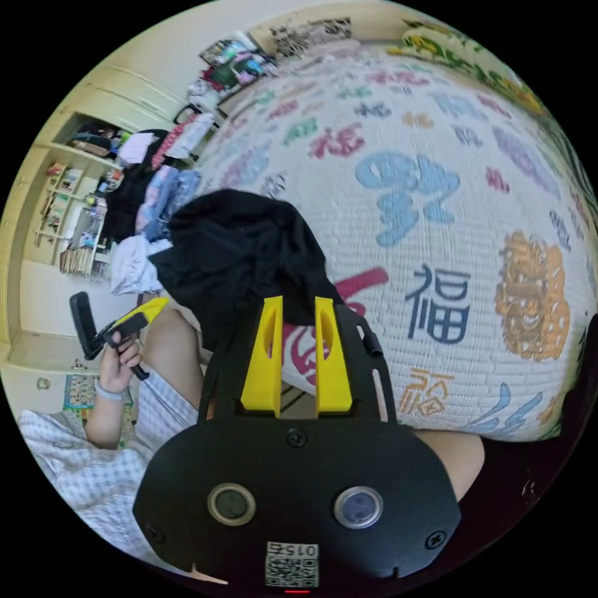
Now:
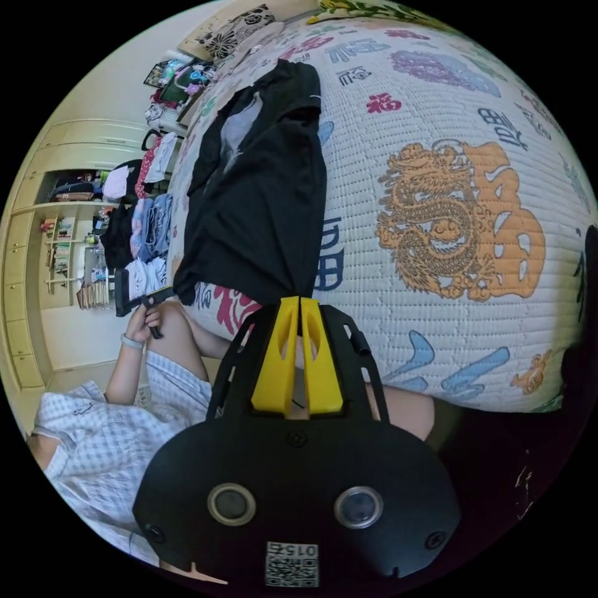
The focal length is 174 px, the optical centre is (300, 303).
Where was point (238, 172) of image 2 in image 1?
moved
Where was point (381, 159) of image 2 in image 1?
[500, 234]
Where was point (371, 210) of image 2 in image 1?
[493, 277]
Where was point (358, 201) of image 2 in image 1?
[484, 265]
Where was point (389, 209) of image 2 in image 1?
[504, 282]
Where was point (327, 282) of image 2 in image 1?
[450, 335]
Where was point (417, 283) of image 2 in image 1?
[511, 346]
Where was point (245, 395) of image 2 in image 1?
on the gripper
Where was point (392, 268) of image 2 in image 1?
[500, 332]
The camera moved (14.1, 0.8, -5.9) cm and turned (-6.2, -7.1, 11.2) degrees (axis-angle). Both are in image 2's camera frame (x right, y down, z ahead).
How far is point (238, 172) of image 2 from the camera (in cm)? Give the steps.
Match in image 1: it moved, so can't triangulate
Depth ≈ 21.2 cm
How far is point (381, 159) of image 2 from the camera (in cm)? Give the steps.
Match in image 1: (500, 234)
Lens distortion: too large to triangulate
Depth ≈ 12.6 cm
